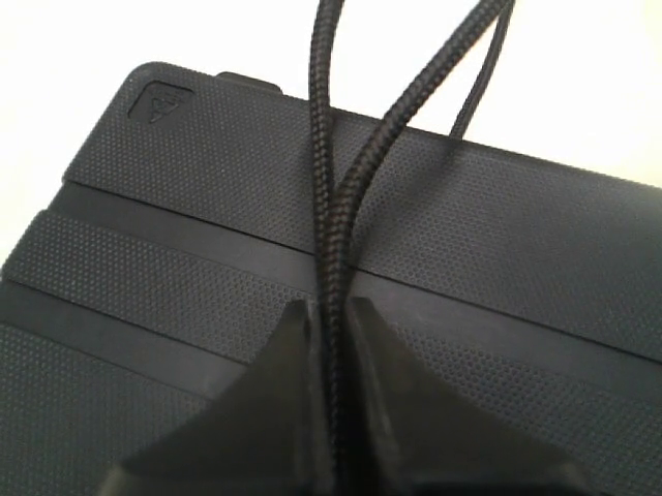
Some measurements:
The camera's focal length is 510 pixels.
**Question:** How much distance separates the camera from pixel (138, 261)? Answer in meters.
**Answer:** 0.131 meters

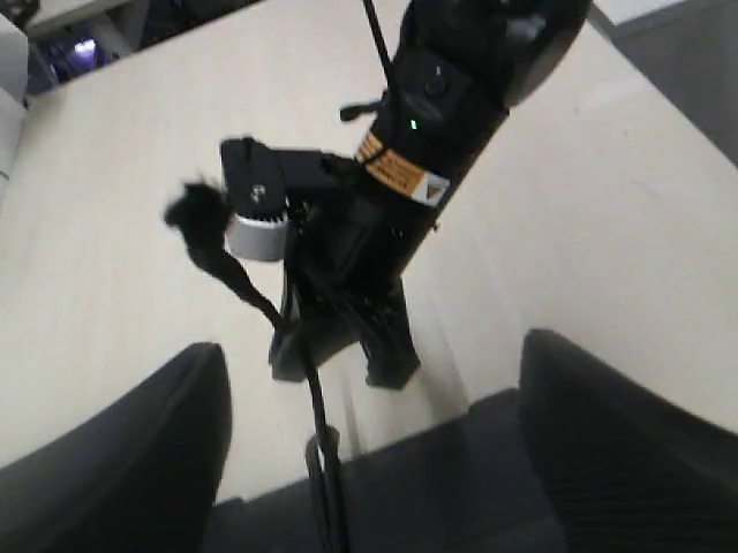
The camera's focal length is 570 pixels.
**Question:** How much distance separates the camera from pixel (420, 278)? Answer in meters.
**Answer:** 0.472 meters

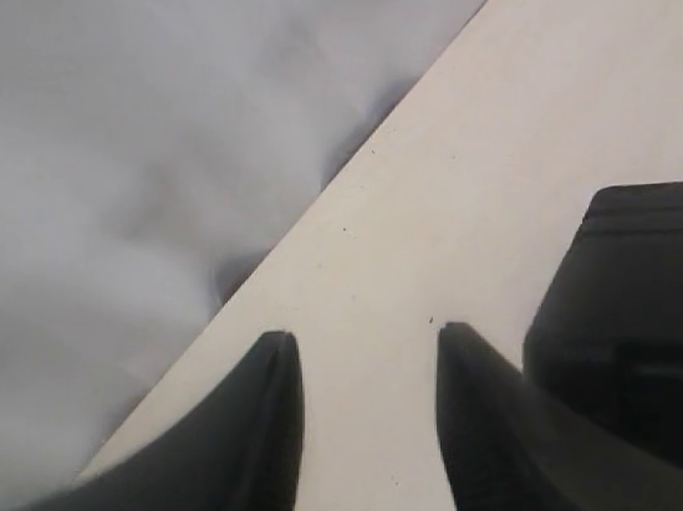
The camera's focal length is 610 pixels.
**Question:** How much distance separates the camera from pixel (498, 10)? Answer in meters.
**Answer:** 0.507 meters

